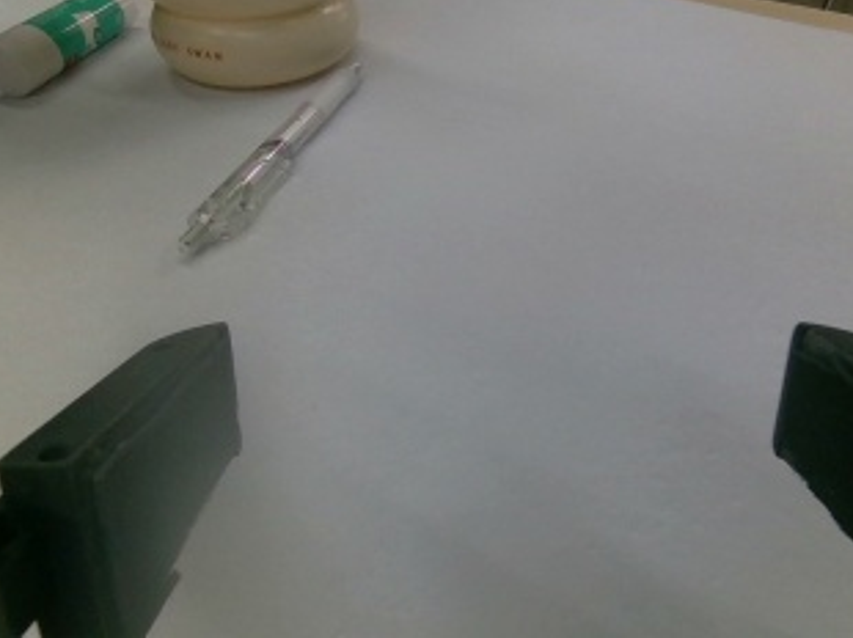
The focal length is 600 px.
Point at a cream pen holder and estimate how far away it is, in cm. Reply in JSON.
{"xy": [246, 31], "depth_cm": 26.4}
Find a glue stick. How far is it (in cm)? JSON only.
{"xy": [23, 56], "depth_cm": 27.8}
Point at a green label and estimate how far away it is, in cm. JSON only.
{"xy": [83, 23], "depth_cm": 31.0}
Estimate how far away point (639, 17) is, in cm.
34.7
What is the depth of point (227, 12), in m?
0.26
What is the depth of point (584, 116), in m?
0.27
